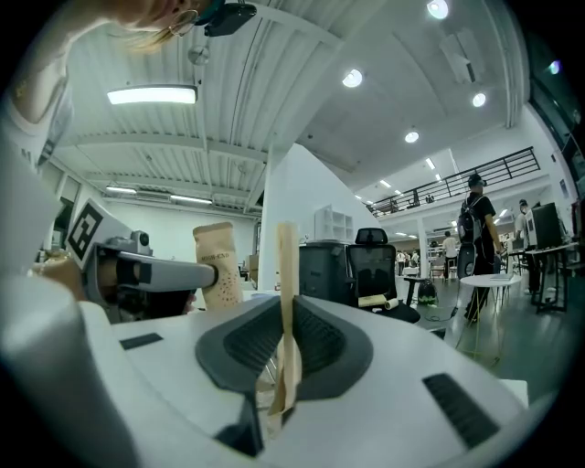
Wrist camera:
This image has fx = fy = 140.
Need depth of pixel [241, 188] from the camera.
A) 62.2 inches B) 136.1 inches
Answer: B
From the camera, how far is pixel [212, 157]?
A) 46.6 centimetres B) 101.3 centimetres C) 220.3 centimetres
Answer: C
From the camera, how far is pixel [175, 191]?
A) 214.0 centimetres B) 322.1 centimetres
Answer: B
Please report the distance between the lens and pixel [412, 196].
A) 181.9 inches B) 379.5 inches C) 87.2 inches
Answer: A
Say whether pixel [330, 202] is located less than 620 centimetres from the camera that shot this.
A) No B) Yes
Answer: B
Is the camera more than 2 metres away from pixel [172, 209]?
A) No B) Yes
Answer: B
